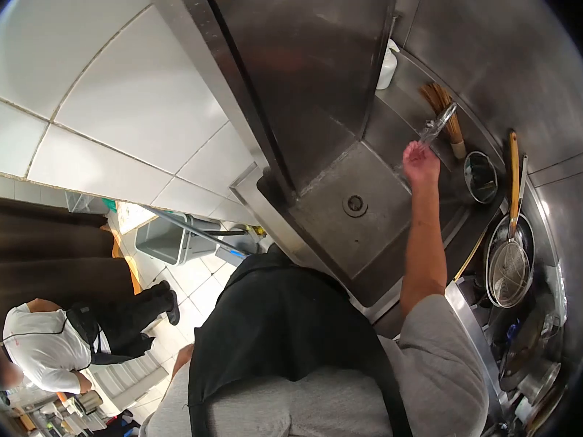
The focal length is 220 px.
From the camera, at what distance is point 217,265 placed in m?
1.447

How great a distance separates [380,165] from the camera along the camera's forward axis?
3.091 feet

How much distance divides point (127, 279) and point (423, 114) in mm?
2069

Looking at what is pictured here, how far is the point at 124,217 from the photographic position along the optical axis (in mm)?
580

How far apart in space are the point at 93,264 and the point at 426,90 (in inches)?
86.09

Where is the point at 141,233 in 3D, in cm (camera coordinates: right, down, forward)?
(-83.3, 9.0, 104.2)

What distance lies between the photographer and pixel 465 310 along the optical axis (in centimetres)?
48.7

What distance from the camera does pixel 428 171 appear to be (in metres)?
0.466

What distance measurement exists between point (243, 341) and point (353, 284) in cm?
83.3

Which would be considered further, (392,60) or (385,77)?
(385,77)

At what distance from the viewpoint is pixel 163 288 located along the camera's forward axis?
141.0 centimetres

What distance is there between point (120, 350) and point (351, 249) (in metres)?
1.251

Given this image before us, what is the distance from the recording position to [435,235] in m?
0.397

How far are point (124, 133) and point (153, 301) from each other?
140.2cm

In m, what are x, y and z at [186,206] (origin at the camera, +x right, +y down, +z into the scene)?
(-0.324, -0.036, 0.642)

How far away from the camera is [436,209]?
1.395 feet

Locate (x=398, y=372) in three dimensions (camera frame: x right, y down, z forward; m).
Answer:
(0.120, 0.166, 0.180)

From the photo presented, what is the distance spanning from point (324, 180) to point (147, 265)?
1475 millimetres

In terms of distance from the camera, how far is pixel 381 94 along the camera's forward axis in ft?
2.076
